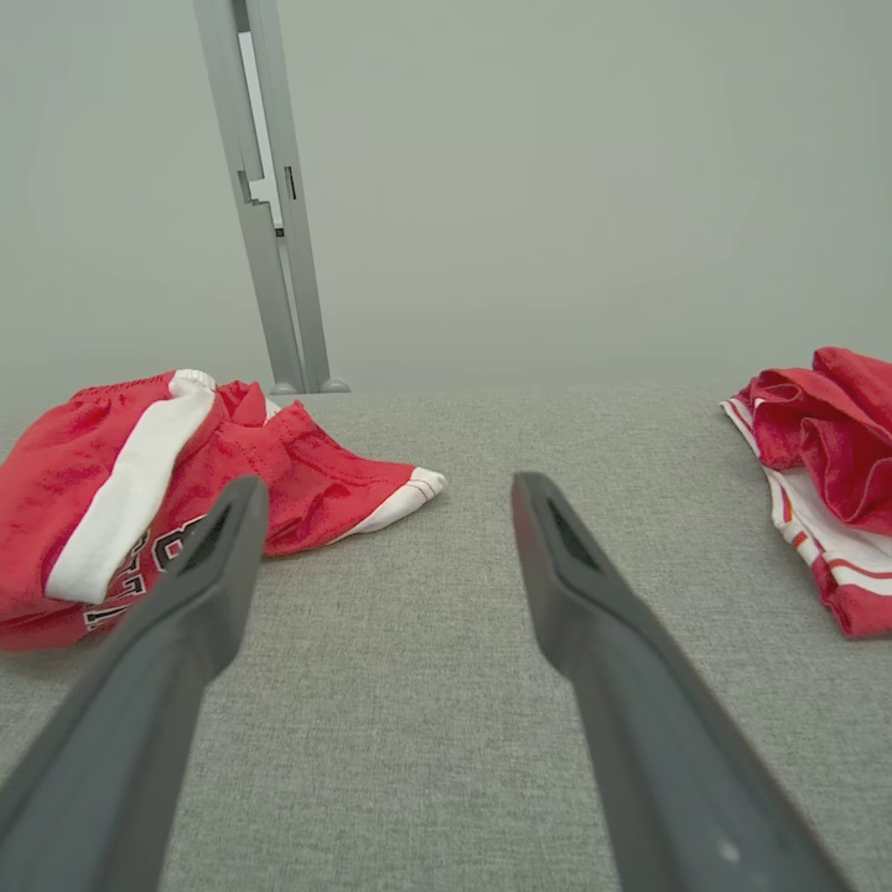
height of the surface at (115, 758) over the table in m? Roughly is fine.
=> 0.14 m.
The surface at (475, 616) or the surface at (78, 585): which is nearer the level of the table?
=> The surface at (475, 616).
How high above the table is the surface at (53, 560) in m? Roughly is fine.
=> 0.06 m.
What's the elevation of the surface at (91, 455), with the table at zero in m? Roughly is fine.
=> 0.08 m.
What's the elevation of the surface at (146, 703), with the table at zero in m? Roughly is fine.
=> 0.14 m.
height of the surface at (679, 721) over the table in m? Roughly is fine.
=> 0.14 m.
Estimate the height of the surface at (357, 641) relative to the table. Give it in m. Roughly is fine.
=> 0.00 m.
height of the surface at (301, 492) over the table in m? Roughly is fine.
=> 0.03 m.
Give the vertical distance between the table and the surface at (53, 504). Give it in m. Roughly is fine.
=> 0.07 m.
